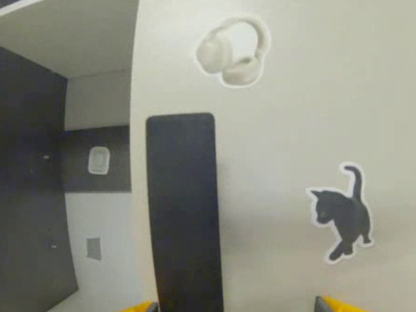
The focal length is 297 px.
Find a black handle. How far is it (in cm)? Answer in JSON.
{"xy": [186, 239], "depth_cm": 13.1}
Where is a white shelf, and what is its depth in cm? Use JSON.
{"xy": [73, 25], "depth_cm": 29.4}
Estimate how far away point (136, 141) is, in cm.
15.8
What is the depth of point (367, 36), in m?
0.153
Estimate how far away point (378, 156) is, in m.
0.155
